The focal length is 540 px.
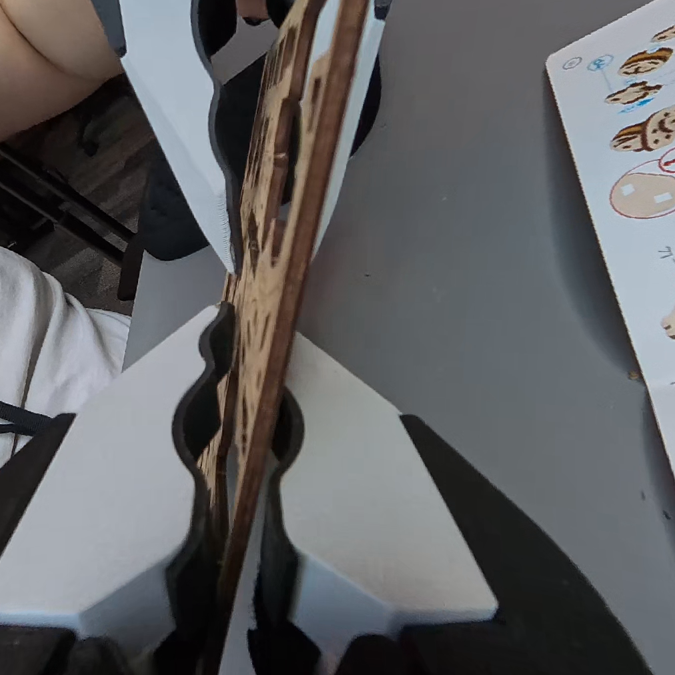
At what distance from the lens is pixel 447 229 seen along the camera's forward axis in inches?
9.37

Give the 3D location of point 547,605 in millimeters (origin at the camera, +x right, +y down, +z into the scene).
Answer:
(24, 32, 69)

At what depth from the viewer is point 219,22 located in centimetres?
16.0

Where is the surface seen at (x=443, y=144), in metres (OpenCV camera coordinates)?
(0.045, -0.087, 0.261)

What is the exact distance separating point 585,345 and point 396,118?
0.158 metres

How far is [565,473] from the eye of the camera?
17.3cm

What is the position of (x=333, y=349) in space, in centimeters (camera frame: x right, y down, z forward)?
(-0.4, 0.6, 24.2)

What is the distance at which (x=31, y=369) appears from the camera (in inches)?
13.24

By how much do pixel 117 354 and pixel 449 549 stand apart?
358 mm

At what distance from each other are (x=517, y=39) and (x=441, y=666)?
0.273 m

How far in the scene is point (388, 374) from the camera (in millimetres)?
221

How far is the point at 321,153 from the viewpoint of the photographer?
68 mm

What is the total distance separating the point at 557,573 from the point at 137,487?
58 mm

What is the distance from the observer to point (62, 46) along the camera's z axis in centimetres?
35.0

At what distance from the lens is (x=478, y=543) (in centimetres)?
7.6

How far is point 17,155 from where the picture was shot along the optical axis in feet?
3.101
